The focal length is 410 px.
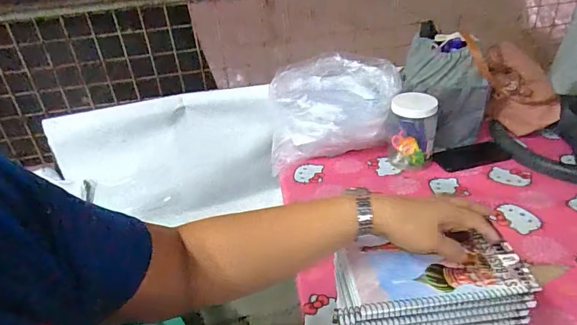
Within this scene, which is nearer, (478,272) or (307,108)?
(478,272)

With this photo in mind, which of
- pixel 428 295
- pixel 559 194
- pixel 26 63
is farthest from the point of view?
pixel 26 63

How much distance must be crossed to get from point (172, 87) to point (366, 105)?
0.469 m

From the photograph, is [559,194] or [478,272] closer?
[478,272]

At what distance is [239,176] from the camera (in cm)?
108.1

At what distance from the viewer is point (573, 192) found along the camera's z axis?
0.817 metres

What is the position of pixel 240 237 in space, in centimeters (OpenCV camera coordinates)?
(-5.0, 7.8, 43.1)

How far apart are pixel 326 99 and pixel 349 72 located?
0.148 metres

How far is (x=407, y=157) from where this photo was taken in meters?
0.931

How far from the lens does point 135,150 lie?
101.2 centimetres

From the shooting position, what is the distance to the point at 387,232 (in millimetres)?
434

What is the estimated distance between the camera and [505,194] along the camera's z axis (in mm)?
837

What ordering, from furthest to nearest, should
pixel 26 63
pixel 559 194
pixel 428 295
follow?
pixel 26 63 → pixel 559 194 → pixel 428 295

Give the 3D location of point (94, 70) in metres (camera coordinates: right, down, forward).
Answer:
(-0.446, -0.211, 0.945)

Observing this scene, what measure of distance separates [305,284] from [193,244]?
296mm

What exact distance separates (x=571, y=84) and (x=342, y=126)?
2.520 feet

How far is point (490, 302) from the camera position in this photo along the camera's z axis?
1.488 ft

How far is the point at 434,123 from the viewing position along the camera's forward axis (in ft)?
2.810

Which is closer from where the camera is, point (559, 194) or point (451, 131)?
point (559, 194)

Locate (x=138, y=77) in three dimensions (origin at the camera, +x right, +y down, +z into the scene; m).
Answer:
(-0.358, -0.203, 0.981)

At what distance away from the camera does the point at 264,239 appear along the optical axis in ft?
1.423

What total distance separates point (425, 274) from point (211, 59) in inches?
28.69

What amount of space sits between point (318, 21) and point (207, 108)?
0.356 meters
